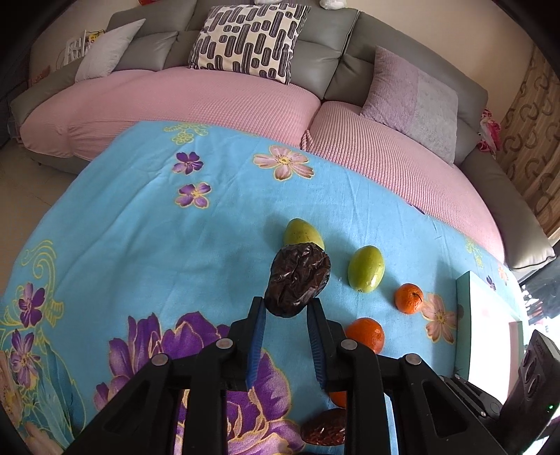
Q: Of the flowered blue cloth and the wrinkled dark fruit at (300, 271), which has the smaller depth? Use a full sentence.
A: Of the two, the flowered blue cloth and the wrinkled dark fruit at (300, 271), the one nearest the camera is the wrinkled dark fruit.
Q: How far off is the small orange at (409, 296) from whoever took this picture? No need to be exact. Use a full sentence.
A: Looking through the camera, the small orange at (409, 296) is about 20 centimetres away.
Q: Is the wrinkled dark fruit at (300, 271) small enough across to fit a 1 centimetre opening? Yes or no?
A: No.
